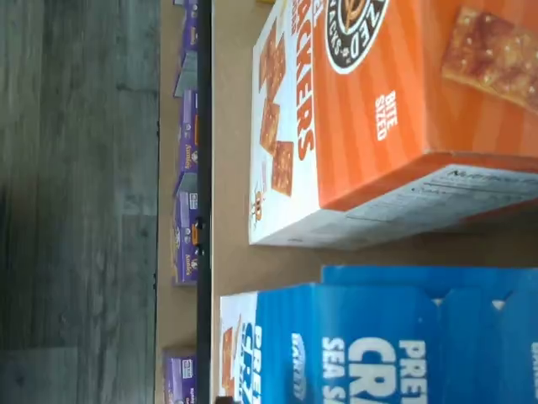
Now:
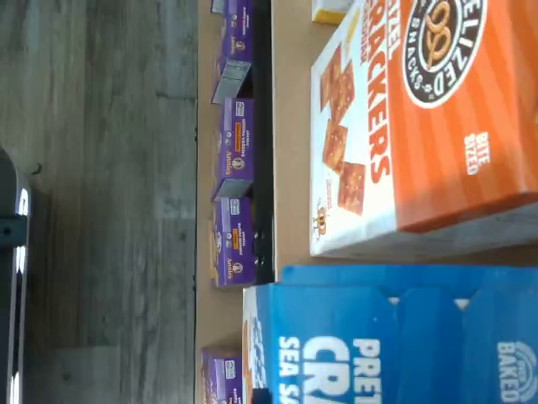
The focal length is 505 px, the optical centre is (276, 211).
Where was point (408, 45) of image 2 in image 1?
[329, 8]
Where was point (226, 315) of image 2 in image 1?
[187, 313]
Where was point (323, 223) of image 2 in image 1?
[259, 208]
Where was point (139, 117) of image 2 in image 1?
[98, 110]
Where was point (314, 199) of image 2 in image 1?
[253, 183]
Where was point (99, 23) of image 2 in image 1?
[58, 14]
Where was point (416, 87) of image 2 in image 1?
[336, 53]
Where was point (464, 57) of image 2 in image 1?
[377, 13]
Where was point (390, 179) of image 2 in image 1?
[314, 154]
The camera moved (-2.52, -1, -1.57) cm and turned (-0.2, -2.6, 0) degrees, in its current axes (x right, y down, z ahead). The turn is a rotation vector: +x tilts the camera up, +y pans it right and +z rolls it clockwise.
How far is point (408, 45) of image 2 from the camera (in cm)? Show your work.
Match in image 1: (329, 8)
Lens distortion: small
With the camera's turn undone = (329, 8) rotated by (0.2, 2.6, 0) degrees = (352, 5)
Disparity in x = 352 − 408 = -56 px
Pixels from centre = 352 − 276 = 76 px
Depth = (focal length × move right − pixels from centre × move ahead) ÷ disparity = (505 × (-2.52) − 76 × (-1.57)) ÷ (-56) = (-1272.6 − (-119.32)) ÷ (-56) = -1153.28 ÷ (-56) = 20.6 cm
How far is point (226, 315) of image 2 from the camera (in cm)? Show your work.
Match in image 1: (187, 313)
Lens distortion: small
With the camera's turn undone = (187, 313) rotated by (0.2, 2.6, 0) degrees = (211, 310)
Disparity in x = 211 − 226 = -15 px
Pixels from centre = 211 − 276 = -65 px
Depth = (focal length × move right − pixels from centre × move ahead) ÷ disparity = (505 × (-2.52) − (-65) × (-1.57)) ÷ (-15) = (-1272.6 − 102.05) ÷ (-15) = -1374.65 ÷ (-15) = 91.6 cm
